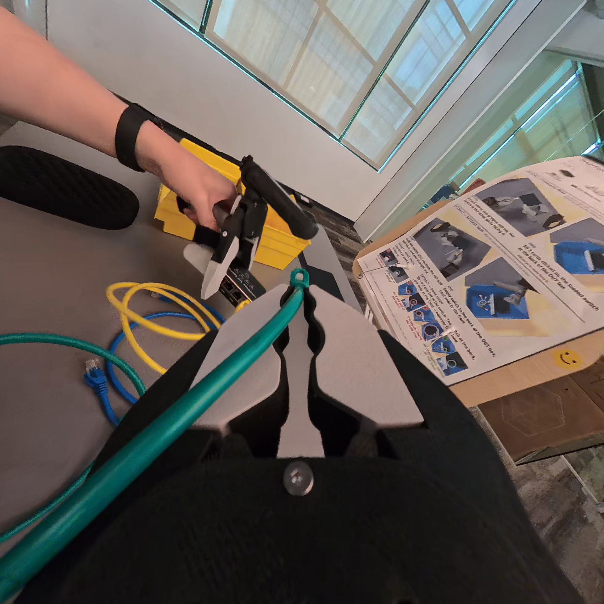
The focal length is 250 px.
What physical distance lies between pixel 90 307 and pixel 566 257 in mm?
630

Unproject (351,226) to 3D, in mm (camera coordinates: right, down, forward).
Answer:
(726, -1105, 3715)

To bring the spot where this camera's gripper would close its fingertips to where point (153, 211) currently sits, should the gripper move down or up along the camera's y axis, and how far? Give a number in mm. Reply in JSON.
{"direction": "up", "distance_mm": 171}

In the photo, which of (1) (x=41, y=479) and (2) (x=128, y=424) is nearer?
(2) (x=128, y=424)

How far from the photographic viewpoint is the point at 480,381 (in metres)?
0.342

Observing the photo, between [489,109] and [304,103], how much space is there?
205.0cm

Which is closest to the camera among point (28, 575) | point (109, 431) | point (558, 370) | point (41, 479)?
point (28, 575)

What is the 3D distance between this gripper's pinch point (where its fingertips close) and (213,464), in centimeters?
10.3

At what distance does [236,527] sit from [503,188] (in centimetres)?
57.3

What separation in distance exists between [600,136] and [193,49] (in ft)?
18.018

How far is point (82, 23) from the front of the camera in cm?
180.0

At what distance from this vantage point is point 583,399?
181.6 cm

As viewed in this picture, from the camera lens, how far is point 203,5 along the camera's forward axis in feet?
6.287

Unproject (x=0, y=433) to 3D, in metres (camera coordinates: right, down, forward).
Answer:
(-0.260, 0.113, 0.218)

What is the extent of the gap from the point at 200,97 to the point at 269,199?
2.732 m

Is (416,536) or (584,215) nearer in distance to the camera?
(416,536)

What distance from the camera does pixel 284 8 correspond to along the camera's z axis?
203.7cm

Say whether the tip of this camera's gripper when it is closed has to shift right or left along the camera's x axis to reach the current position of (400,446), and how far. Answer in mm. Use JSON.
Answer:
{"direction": "right", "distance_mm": 25}

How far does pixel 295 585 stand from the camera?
38 mm

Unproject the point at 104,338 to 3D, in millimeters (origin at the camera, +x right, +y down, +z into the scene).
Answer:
(-241, 45, 309)

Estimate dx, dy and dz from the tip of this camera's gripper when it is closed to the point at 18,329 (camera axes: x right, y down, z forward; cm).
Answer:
(-29.9, 3.6, 12.3)

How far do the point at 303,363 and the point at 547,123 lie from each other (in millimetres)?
5042

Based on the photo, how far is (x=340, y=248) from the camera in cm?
293.4

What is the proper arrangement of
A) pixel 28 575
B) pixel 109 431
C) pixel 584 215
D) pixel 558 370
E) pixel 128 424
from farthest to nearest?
pixel 584 215 → pixel 558 370 → pixel 109 431 → pixel 128 424 → pixel 28 575

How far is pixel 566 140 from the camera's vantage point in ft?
12.022

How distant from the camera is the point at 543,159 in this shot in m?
3.826

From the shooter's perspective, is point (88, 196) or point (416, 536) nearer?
point (416, 536)
